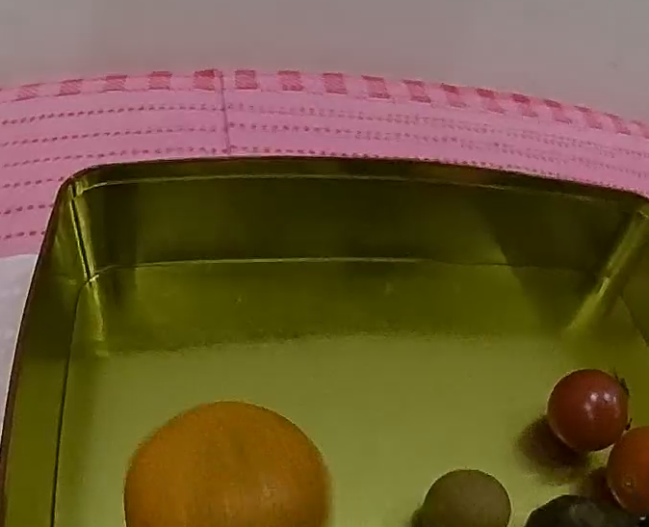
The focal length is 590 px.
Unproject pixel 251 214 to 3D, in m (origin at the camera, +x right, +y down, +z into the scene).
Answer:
(-0.026, -0.018, 0.213)

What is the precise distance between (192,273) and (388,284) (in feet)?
0.25

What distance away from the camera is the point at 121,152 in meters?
0.28

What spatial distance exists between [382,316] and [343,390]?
39 millimetres

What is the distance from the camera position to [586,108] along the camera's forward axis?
15.36 inches

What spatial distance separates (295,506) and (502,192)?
0.17m

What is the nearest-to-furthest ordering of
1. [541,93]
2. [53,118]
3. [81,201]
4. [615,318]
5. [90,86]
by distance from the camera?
[81,201], [615,318], [53,118], [90,86], [541,93]

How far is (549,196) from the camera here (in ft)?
0.74

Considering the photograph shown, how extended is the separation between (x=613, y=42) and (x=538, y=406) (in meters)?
0.29

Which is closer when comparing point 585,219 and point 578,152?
point 585,219

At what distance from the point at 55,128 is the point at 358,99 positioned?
0.17 m

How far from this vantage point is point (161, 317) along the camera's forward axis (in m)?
0.20

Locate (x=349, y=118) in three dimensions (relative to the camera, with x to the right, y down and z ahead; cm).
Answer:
(1.5, -8.1, 32.5)

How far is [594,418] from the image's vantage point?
17.5cm

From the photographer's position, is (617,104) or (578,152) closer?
(578,152)

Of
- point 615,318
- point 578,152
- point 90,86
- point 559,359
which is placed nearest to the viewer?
point 559,359

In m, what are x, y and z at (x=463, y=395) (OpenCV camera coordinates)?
(0.049, 0.044, 0.200)

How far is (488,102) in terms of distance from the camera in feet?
1.20

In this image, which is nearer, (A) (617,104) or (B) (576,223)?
(B) (576,223)

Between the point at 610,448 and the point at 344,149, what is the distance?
19.0cm

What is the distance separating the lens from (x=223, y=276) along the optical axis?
224mm

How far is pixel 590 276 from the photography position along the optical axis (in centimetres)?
25.8

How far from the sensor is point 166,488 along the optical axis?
0.298 ft
